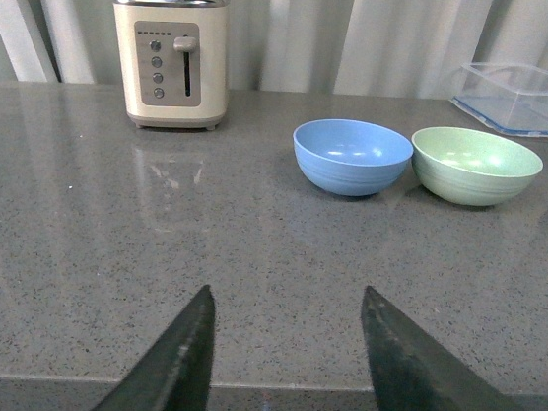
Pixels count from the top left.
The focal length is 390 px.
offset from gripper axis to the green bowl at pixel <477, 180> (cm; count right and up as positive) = [22.0, -9.3]
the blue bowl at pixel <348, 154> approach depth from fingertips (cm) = 39.1
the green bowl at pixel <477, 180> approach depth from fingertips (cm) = 27.4
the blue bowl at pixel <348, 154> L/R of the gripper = right
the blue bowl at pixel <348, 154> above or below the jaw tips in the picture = above
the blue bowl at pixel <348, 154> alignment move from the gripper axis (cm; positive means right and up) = [12.1, -11.0]
